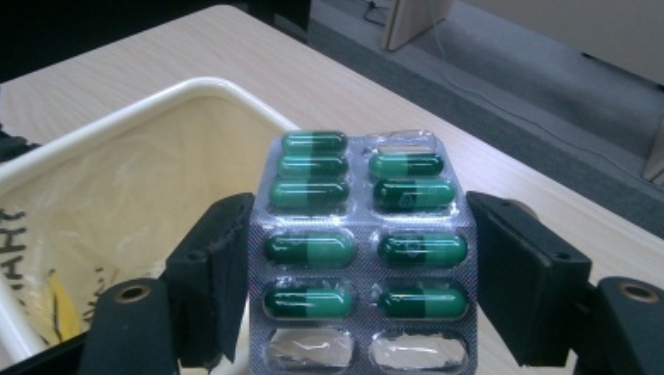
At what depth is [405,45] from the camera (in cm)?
175.8

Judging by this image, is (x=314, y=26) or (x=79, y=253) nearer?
(x=79, y=253)

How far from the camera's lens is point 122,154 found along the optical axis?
0.220 m

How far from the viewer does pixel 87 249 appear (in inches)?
9.23

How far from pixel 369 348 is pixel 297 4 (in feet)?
5.011

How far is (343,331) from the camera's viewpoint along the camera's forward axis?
0.263 feet

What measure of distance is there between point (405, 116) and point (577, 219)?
219mm

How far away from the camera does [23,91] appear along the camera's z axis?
16.58 inches

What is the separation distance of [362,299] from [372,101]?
0.424 m

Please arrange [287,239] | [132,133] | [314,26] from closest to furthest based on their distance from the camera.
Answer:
[287,239]
[132,133]
[314,26]

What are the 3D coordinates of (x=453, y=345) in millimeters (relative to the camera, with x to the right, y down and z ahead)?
(26, 34, 80)

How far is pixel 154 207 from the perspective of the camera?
0.261 m

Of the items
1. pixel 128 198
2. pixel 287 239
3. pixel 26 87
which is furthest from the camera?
pixel 26 87

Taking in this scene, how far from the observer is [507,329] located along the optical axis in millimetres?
79

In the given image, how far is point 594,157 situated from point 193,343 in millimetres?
1697

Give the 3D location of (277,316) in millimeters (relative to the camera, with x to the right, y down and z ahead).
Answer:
(-12, 27, 78)

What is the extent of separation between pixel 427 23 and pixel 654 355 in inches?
78.80

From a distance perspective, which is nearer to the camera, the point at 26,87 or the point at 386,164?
the point at 386,164

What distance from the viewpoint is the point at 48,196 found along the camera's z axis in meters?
0.197

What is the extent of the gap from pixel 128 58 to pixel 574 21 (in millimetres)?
1425

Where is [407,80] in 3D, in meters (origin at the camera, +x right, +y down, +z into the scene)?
(0.318, -0.452, 1.583)

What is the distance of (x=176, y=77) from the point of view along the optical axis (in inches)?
18.38
